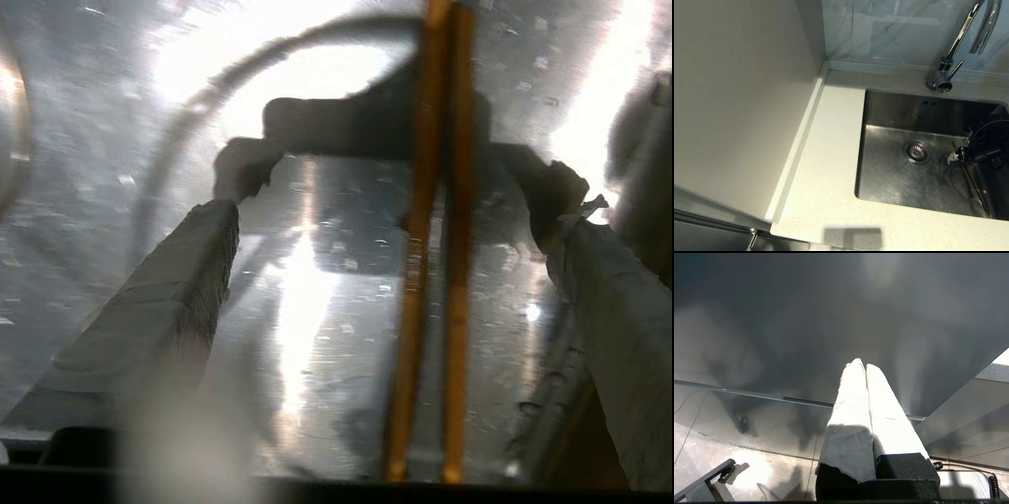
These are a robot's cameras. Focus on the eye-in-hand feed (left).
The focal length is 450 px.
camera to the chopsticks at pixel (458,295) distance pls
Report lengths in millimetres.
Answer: Looks like 144 mm.
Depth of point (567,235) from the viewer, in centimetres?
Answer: It's roughly 11.8 cm from the lens.
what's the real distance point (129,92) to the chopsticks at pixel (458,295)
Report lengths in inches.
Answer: Roughly 4.5 in.
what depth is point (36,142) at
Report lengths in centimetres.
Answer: It's about 13.7 cm away.
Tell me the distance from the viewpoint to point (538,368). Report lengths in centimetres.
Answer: Depth: 15.3 cm.
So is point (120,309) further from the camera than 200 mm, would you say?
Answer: no
